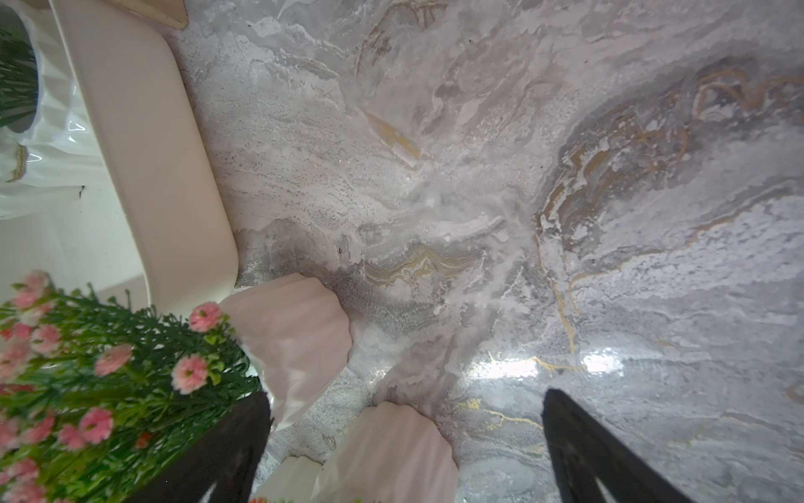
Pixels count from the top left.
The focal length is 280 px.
How far do the arm's fingertips sit from the pink-blossomed pot at x=289, y=320? Measure in m. Answer: approximately 0.111 meters
